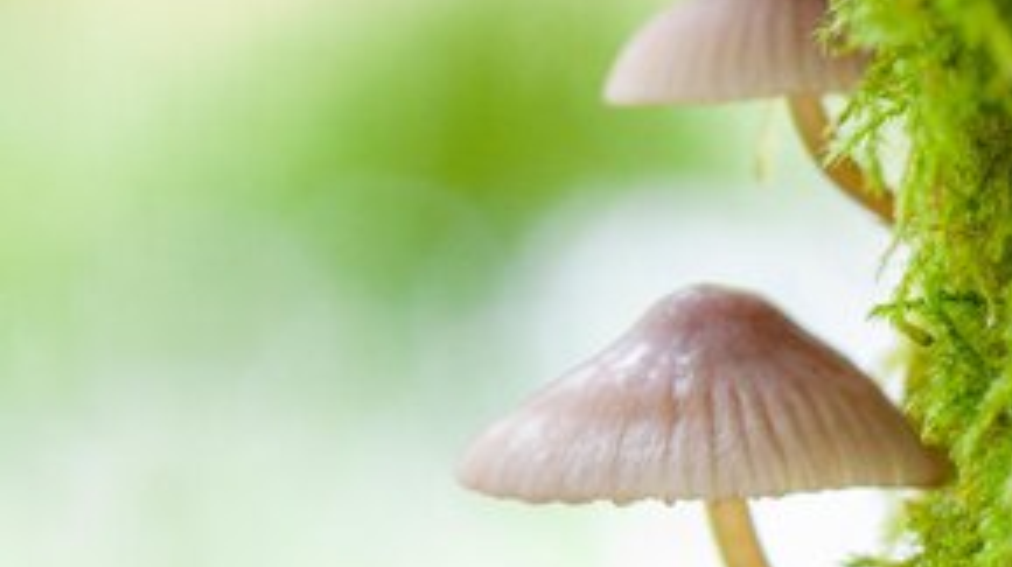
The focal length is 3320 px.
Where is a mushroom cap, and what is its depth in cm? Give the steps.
Position in the image: (702, 414)
Endpoints: (470, 446), (891, 404)
Span in the image = √((891 - 470)² + (446 - 404)²) = 423 px
Real span ≈ 1.9 cm
Distance = focal length × real span / span in the image = 3320 × 1.9 / 423 = 14.9 cm
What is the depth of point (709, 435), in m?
0.151
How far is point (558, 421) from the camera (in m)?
0.152
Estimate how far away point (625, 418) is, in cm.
15.2
